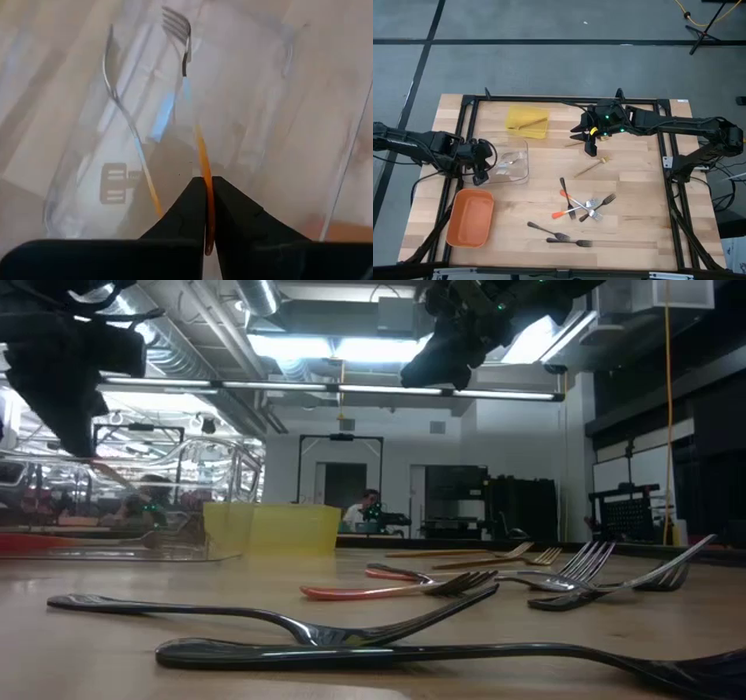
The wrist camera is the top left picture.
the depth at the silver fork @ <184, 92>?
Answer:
around 20.4 cm
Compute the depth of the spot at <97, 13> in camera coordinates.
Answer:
around 19.9 cm
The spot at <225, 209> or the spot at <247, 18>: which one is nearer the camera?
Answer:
the spot at <225, 209>
